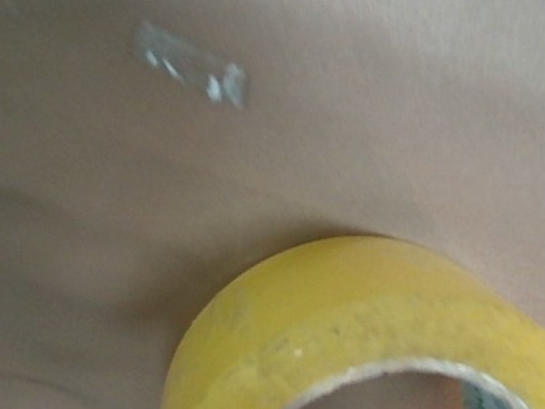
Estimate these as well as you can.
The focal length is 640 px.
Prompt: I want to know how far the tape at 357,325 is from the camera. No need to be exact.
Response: 0.12 m

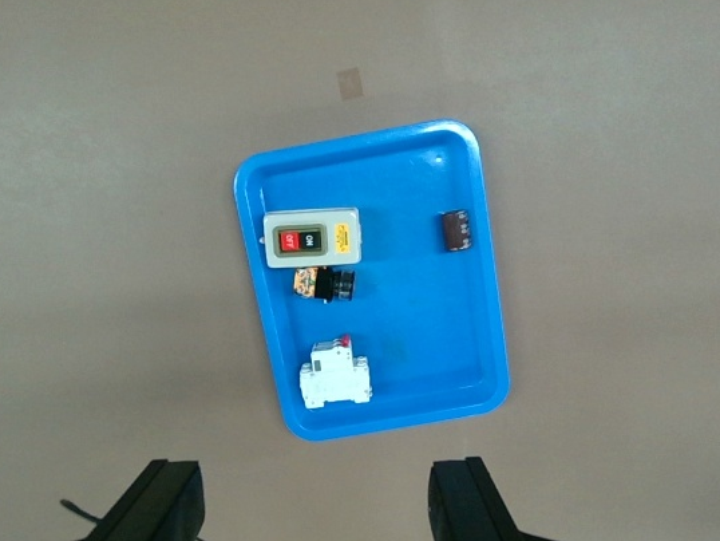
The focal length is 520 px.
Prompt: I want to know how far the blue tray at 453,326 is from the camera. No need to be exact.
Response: 0.61 m

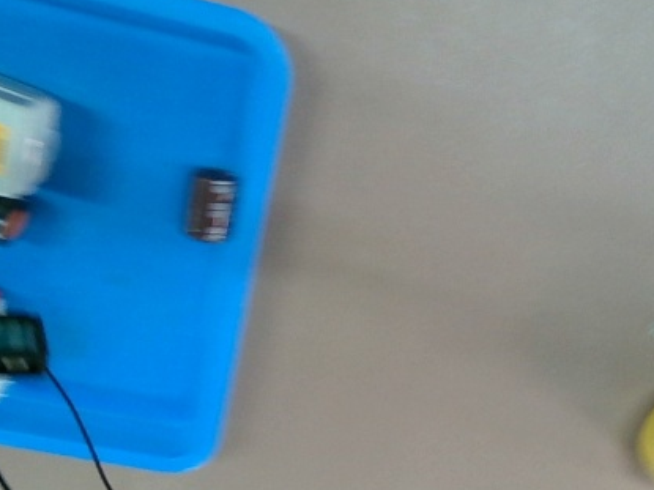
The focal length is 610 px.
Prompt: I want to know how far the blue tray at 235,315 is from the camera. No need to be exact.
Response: 0.41 m

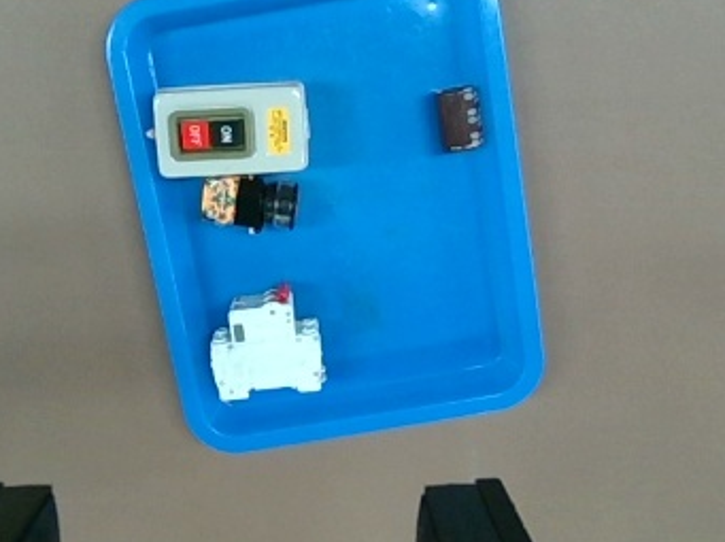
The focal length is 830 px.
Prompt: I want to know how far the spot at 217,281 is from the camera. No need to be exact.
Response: 0.61 m

